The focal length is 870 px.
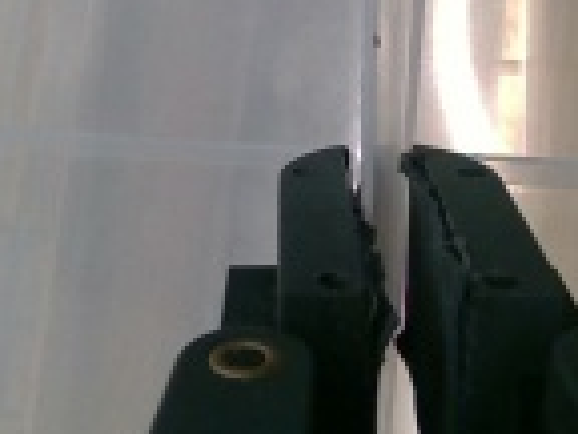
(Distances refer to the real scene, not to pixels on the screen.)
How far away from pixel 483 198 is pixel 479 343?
0.030 m

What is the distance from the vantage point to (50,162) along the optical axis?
22.6 centimetres

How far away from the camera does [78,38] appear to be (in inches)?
8.87

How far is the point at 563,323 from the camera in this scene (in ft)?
0.272

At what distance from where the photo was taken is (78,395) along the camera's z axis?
0.712ft

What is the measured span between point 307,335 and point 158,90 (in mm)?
142

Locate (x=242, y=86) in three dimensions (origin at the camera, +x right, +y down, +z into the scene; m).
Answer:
(-0.011, -0.031, 0.207)

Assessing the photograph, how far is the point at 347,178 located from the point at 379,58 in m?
0.039

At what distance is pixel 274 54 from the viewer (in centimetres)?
20.4

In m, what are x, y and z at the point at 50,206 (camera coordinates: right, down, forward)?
(-0.061, -0.003, 0.225)

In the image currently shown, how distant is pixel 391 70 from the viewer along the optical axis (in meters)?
0.159

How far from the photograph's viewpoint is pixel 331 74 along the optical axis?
7.75 inches

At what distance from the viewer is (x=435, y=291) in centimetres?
9.3

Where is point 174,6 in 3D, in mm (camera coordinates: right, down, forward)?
(-28, -53, 215)

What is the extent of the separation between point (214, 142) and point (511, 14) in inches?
4.91

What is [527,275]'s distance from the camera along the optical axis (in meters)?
0.085

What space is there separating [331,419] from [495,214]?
0.032 metres

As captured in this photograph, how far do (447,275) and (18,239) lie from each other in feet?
0.536
